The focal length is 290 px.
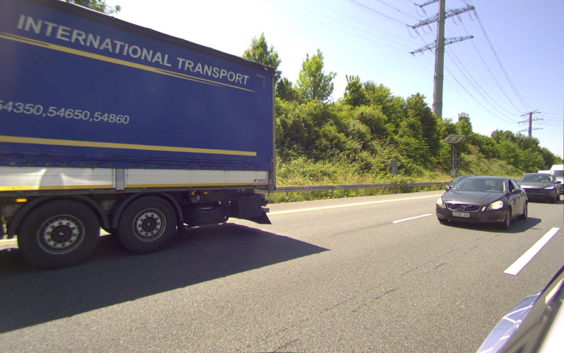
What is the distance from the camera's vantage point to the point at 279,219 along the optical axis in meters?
9.46

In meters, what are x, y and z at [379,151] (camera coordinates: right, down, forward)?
(10.51, -2.16, 30.22)

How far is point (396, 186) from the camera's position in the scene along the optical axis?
24.1 m

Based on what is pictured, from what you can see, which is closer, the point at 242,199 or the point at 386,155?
the point at 242,199

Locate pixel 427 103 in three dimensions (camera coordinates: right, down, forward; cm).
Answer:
(2359, -1067, 4617)

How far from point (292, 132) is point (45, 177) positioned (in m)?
20.9

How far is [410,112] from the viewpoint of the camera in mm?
45976

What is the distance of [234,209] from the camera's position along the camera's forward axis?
281 inches

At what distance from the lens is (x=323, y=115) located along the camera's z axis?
33.7m

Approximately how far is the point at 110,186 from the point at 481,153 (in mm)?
71853

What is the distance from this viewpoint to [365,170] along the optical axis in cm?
2575

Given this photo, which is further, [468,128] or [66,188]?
[468,128]

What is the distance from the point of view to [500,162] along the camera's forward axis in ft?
229

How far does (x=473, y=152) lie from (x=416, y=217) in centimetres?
6296

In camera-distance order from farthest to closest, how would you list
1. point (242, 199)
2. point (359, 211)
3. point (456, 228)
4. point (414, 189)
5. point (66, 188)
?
point (414, 189) → point (359, 211) → point (456, 228) → point (242, 199) → point (66, 188)

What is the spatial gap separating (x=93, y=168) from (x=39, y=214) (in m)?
1.03

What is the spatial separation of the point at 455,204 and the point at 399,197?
10.1 m

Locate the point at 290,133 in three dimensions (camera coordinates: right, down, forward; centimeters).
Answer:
(104, -321, 2456)

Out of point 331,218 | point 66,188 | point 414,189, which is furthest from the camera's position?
point 414,189

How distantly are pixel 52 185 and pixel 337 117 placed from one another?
3131cm

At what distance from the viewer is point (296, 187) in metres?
16.5

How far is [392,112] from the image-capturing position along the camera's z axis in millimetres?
42460

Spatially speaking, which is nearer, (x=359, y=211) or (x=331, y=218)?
(x=331, y=218)
